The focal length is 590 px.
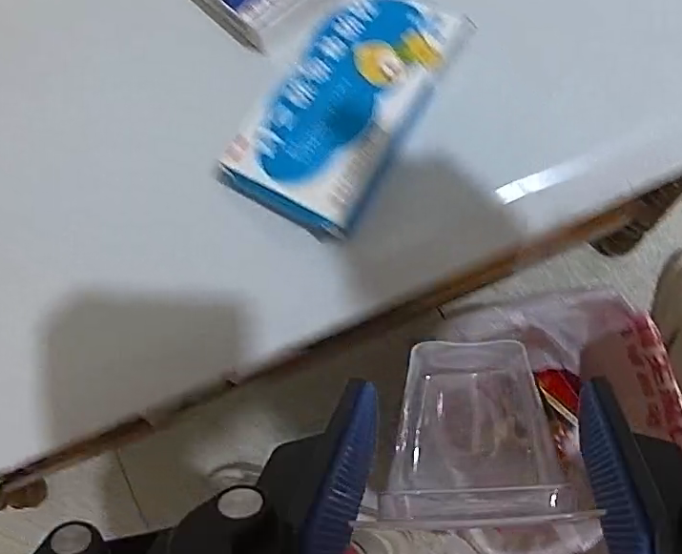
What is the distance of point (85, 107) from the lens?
0.927 ft

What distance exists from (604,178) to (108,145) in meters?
0.237

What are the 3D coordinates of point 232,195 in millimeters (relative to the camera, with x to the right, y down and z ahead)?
(-49, -35, 255)

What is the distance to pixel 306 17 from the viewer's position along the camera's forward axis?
0.272 meters

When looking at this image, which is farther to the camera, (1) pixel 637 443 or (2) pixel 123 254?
(2) pixel 123 254

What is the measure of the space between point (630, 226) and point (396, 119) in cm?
51.1

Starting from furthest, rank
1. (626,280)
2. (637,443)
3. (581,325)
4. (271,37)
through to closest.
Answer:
1. (626,280)
2. (581,325)
3. (271,37)
4. (637,443)

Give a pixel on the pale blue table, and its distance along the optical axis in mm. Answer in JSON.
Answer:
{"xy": [6, 195], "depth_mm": 276}

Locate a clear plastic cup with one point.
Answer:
[473, 434]

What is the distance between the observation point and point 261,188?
0.235 meters

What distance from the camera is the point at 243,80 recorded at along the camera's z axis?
0.270 metres

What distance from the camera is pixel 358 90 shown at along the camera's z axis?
23.2 centimetres

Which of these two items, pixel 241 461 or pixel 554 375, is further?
pixel 241 461

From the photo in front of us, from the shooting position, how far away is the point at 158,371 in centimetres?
24.0

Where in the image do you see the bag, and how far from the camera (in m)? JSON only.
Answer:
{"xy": [626, 358], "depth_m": 0.544}

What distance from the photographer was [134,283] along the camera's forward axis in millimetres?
251

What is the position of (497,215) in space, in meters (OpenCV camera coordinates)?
(0.064, -0.025, 0.235)

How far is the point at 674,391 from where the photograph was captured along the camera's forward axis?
0.466m

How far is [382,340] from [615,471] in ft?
2.192

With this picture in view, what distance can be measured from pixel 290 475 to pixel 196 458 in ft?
2.339
